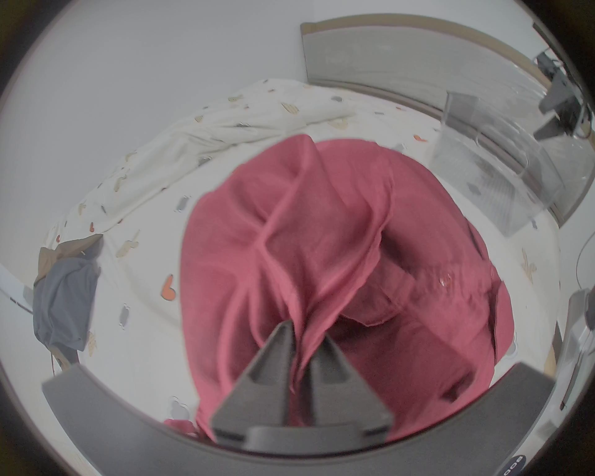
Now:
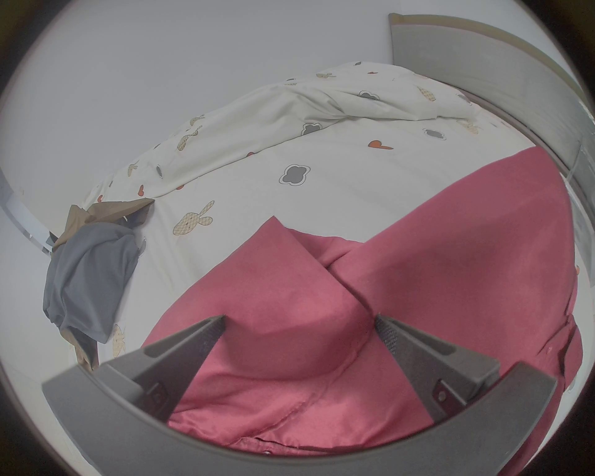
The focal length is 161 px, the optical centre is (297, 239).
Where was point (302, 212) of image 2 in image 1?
[181, 229]
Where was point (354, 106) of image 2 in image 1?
[230, 136]
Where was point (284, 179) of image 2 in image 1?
[177, 208]
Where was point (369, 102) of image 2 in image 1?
[242, 130]
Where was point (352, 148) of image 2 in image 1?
[222, 174]
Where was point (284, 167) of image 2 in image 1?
[179, 199]
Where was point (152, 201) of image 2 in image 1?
[101, 235]
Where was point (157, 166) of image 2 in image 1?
[101, 205]
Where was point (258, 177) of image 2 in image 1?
[164, 208]
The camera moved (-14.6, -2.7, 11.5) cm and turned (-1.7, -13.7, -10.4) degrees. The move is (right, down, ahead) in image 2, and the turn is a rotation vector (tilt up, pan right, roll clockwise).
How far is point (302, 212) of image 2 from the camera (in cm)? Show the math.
Same point in image 1: (181, 229)
Lens distortion: too large to triangulate
Depth by eye ≈ 18.3 cm
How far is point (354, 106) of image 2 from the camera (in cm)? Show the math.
Same point in image 1: (230, 136)
Lens distortion: too large to triangulate
Depth by eye ≈ 25.6 cm
